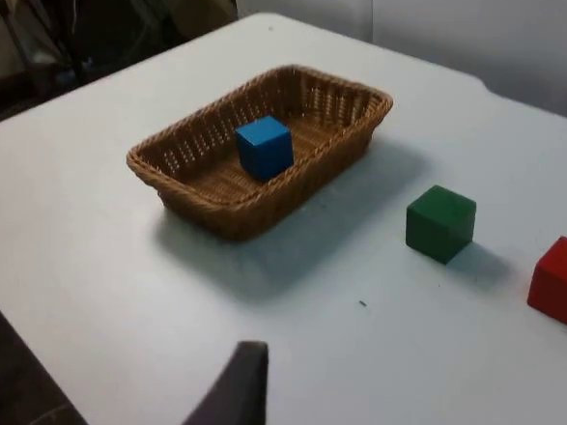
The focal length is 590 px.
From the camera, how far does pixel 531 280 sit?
531 mm

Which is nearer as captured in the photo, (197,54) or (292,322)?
(292,322)

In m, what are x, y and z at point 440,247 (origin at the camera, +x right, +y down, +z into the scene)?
(0.158, 0.036, 0.590)

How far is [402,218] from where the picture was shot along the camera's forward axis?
66.2 cm

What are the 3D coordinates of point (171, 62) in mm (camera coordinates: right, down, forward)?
(-196, -263, 1046)

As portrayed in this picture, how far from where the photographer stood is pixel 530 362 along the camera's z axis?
0.501m

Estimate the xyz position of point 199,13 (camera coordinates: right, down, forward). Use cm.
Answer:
(-34.0, -80.8, 242.4)

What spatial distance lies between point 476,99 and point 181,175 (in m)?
0.438

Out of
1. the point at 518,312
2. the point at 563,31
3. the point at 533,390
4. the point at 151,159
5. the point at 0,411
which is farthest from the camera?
the point at 0,411

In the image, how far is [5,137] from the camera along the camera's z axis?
2.911 feet

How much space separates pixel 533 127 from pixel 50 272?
0.627 metres

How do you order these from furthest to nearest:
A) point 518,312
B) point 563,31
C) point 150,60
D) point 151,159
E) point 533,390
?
point 150,60 → point 563,31 → point 151,159 → point 518,312 → point 533,390

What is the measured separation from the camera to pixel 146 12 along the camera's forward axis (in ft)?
8.731

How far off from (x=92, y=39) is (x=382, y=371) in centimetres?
254.6

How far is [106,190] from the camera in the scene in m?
0.757

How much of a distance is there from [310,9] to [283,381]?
34.25 inches

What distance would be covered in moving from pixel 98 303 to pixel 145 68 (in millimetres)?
554

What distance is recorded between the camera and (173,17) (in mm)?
2574

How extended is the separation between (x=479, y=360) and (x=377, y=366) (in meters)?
0.088

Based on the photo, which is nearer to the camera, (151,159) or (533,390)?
(533,390)

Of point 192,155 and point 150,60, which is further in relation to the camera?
point 150,60

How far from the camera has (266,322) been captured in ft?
1.844

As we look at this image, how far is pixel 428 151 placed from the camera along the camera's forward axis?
0.763m
